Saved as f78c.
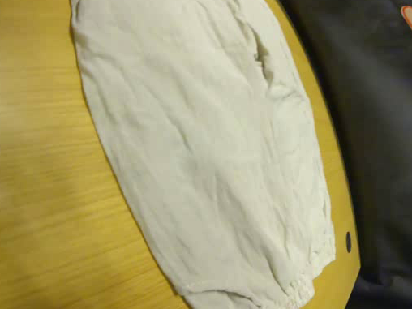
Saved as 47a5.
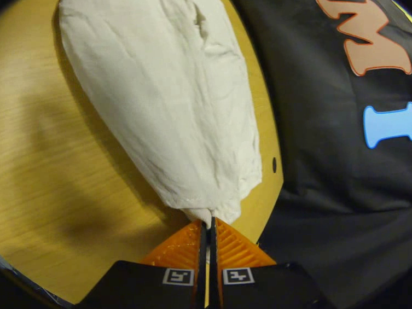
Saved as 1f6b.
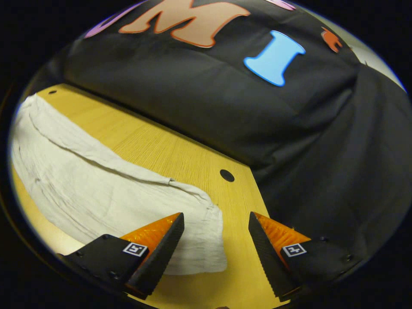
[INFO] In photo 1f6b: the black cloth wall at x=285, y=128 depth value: 47.0 centimeters.
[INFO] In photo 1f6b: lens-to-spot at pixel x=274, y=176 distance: 62.7 centimeters.
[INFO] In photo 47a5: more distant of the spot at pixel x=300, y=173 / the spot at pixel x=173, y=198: The spot at pixel x=300, y=173.
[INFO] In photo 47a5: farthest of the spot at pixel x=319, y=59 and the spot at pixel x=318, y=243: The spot at pixel x=318, y=243.
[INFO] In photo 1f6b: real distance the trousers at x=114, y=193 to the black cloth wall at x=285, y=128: 57.9 centimeters.
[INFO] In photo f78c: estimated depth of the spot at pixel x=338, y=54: 61.3 centimeters.
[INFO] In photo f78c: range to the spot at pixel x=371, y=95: 56.6 centimeters.
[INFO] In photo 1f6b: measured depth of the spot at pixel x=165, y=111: 41.9 centimeters.
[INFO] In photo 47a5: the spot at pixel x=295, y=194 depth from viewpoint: 72.5 centimeters.
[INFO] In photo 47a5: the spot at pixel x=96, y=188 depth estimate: 10.5 centimeters.
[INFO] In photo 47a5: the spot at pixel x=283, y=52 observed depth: 46.9 centimeters.
